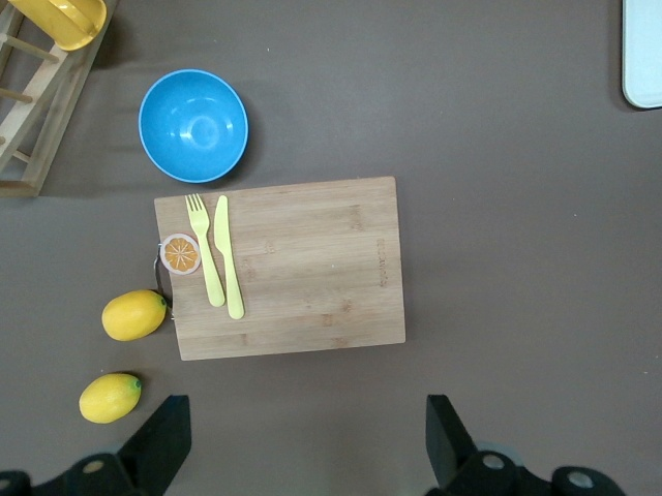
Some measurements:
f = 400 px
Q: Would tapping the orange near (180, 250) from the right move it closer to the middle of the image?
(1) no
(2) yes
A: (1) no
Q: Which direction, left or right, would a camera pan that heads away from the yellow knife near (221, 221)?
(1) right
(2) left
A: (1) right
